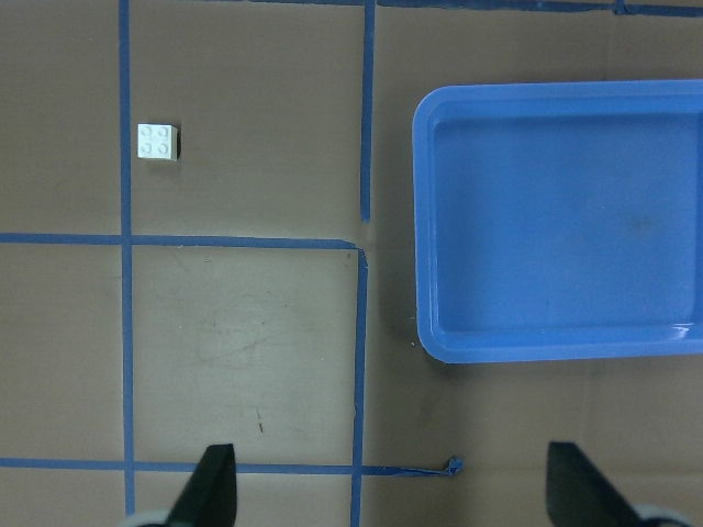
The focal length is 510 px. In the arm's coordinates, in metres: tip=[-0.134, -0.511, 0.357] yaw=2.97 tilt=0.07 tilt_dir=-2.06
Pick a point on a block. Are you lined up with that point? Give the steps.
Block: pixel (159, 142)
Spot straight below the gripper: (362, 304)
Error right in the picture ~ -0.193 m
Error up in the picture ~ 0.166 m
Picture right, in the arm's axes = (cos(yaw), sin(yaw)) = (cos(2.97), sin(2.97)) = (-0.985, 0.171)
Picture up, in the arm's axes = (-sin(yaw), cos(yaw)) = (-0.171, -0.985)
Move = error right * picture right + error up * picture up = -0.193 * (-0.985, 0.171) + 0.166 * (-0.171, -0.985) = (0.162, -0.197) m
New position = tip + move = (-0.134, -0.511) + (0.162, -0.197) = (0.028, -0.708) m
Distance to move = sqrt(0.162**2 + (-0.197)**2) = 0.255 m
Lined up (within 0.02 m)? 0.255 >= 0.02, so no
